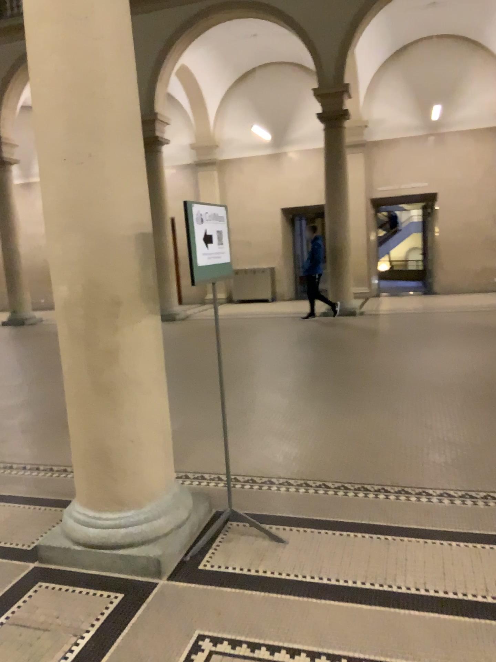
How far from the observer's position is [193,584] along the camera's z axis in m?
2.62

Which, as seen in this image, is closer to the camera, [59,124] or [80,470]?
[59,124]

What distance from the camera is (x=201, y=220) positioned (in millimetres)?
2742

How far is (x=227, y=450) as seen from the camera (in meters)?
4.44

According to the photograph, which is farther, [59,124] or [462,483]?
[462,483]

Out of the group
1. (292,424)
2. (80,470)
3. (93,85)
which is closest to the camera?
(93,85)

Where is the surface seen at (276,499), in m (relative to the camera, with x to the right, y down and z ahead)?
(0.19, 1.10, 3.47)

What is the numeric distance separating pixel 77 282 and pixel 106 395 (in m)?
0.58

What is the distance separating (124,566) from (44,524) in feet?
2.76

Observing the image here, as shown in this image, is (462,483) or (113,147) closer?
(113,147)

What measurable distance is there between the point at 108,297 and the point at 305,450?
2220 mm

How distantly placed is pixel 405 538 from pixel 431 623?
678 mm

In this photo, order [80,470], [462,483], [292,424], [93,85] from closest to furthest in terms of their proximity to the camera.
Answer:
[93,85], [80,470], [462,483], [292,424]

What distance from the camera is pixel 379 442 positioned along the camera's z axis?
431 centimetres

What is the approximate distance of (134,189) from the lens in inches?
108

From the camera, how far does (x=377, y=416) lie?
4875 mm

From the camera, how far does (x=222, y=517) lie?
3277 mm

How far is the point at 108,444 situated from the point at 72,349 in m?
0.52

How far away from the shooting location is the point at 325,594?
2.48 metres

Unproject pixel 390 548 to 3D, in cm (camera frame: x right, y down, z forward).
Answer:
(74, 115, 284)

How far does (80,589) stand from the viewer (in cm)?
265

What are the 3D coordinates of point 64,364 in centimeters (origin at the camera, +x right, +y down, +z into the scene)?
(-94, 21, 286)

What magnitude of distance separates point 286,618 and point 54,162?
7.58 ft
